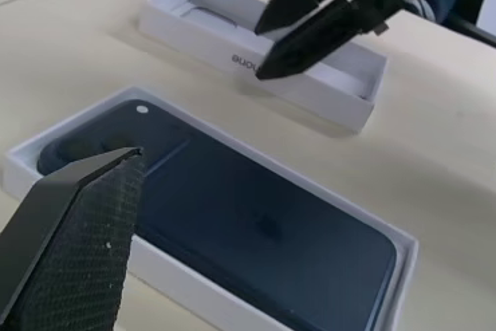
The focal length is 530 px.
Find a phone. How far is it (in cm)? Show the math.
Pixel: (313, 267)
Edge pixels: (75, 130), (381, 307)
Apparent size = √((381 - 75)² + (307 - 130)²) = 354 px
Actual size ≈ 16.1 cm
Depth = focal length · actual size / apparent size = 530 · 16.1 / 354 = 24.1 cm
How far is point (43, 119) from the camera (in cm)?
27.7
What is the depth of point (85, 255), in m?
0.07
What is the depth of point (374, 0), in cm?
33.9
